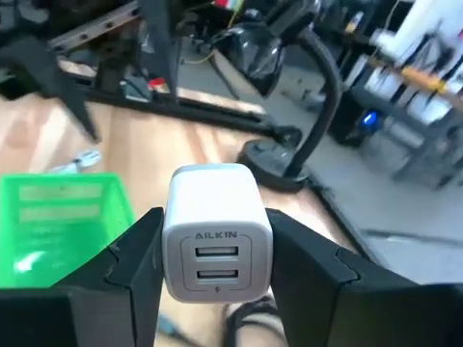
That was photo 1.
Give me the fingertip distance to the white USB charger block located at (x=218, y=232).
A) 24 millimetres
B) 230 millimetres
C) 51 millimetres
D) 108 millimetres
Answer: A) 24 millimetres
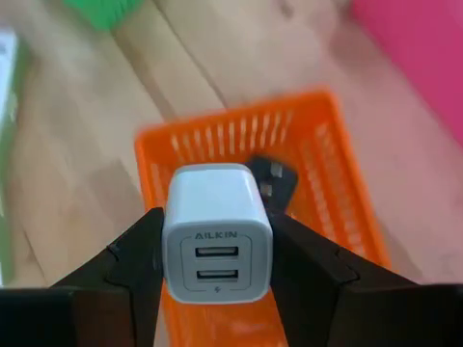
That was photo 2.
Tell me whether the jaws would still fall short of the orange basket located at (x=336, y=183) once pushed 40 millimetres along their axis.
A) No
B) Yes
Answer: B) Yes
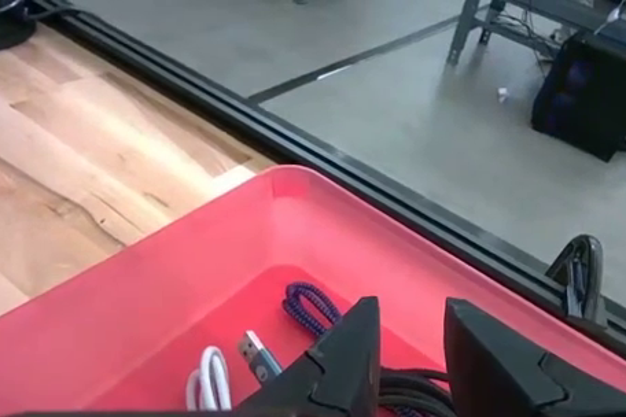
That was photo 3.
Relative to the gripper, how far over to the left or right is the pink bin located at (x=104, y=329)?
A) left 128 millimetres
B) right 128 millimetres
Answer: A) left 128 millimetres
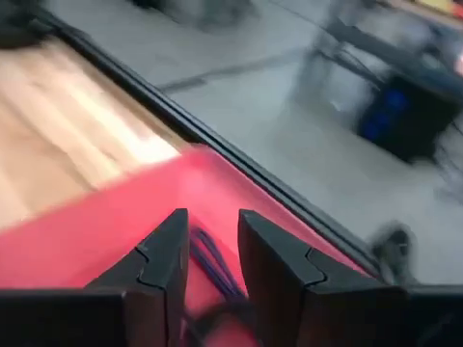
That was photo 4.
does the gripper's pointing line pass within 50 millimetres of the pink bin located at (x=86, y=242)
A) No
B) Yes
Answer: A) No
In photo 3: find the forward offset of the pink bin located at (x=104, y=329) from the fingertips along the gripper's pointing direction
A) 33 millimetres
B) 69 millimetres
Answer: B) 69 millimetres
